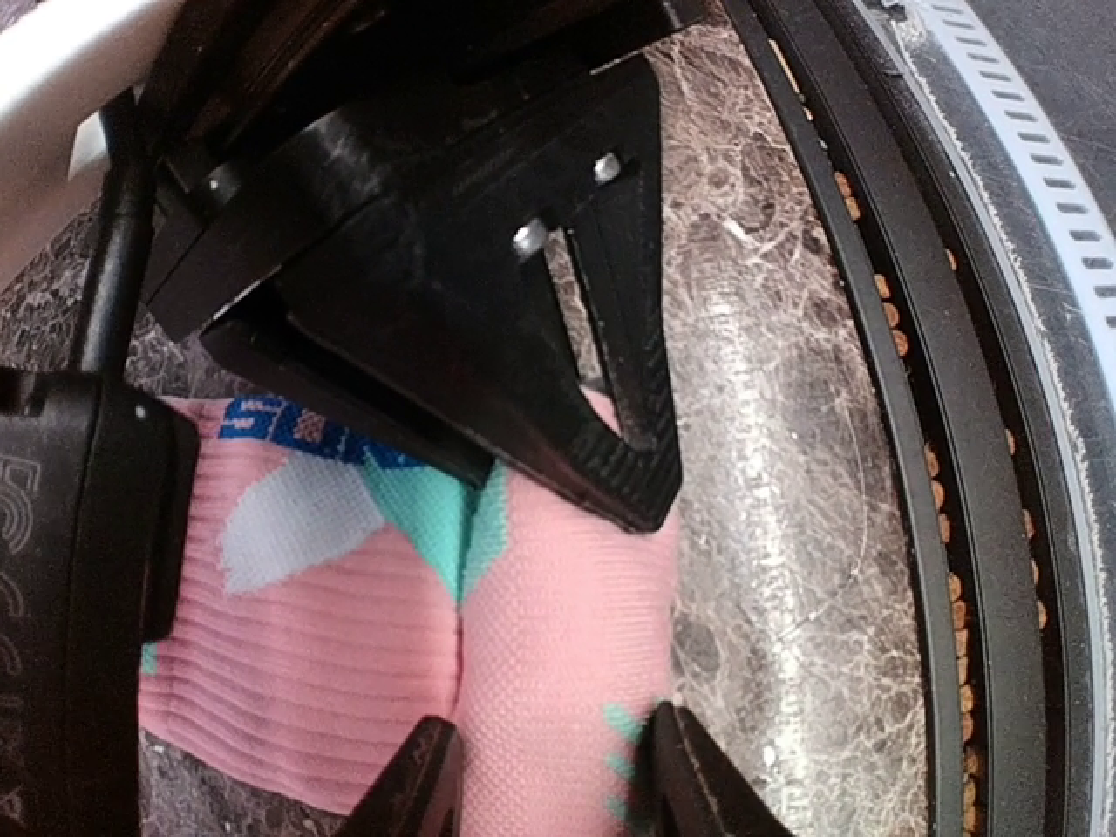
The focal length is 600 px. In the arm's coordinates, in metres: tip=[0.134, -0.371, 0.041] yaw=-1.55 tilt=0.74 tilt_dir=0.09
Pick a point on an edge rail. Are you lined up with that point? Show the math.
Edge rail: pixel (961, 347)
Going straight down, the gripper lands at: (556, 732)
Offset right in the picture ≈ 0.114 m
Offset up in the picture ≈ 0.082 m
Picture right, in the arm's axes = (cos(yaw), sin(yaw)) = (cos(-1.55), sin(-1.55)) = (0.021, -1.000)
Picture up, in the arm's axes = (-sin(yaw), cos(yaw)) = (1.000, 0.021)
Move = offset right * picture right + offset up * picture up = 0.114 * (0.021, -1.000) + 0.082 * (1.000, 0.021) = (0.084, -0.112) m
Goal = tip + move = (0.134, -0.371) + (0.084, -0.112) = (0.218, -0.483) m
Distance to move = sqrt(0.084^2 + (-0.112)^2) = 0.140 m
Lined up (within 0.02 m)? 0.140 >= 0.02, so no
